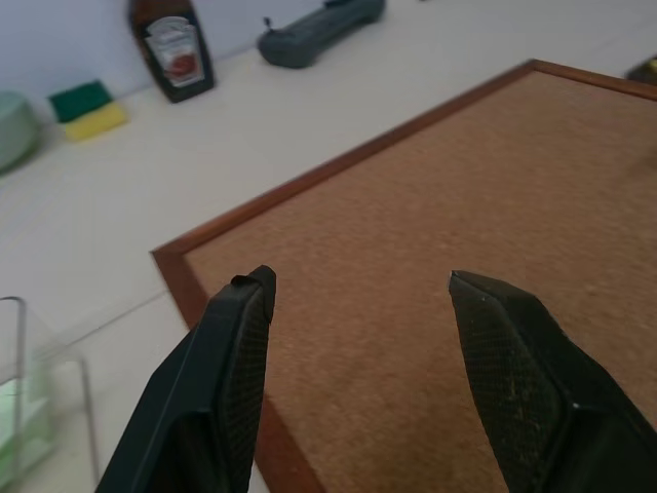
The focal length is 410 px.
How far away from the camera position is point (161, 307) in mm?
250

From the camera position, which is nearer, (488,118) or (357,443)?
(357,443)

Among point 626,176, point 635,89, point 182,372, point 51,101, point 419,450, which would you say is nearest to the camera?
point 182,372

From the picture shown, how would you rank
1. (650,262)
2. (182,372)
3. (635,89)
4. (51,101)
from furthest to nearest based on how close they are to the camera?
(51,101), (635,89), (650,262), (182,372)

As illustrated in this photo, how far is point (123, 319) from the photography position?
0.249m

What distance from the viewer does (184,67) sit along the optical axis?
0.475 metres

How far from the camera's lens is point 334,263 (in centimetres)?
24.1

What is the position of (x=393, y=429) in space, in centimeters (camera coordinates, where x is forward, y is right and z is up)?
(16.6, 2.7, -7.5)

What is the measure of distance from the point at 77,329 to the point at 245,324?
0.746 ft

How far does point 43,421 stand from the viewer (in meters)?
0.201

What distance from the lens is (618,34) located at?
43.8 centimetres

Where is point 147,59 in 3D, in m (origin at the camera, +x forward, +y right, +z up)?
(0.460, -0.210, 0.220)

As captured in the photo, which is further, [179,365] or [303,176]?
[303,176]

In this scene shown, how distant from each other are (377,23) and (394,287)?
522 millimetres

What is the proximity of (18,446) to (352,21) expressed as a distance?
57.0cm

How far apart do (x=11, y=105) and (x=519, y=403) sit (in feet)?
1.862

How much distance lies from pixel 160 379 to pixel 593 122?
0.349m

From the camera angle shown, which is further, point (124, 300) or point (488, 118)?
point (488, 118)

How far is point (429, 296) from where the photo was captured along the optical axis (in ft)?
0.694

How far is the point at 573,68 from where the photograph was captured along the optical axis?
367 millimetres

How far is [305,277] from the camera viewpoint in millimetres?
237

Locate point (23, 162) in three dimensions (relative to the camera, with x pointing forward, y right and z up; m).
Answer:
(0.442, -0.341, 0.096)

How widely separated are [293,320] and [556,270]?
5.55 inches
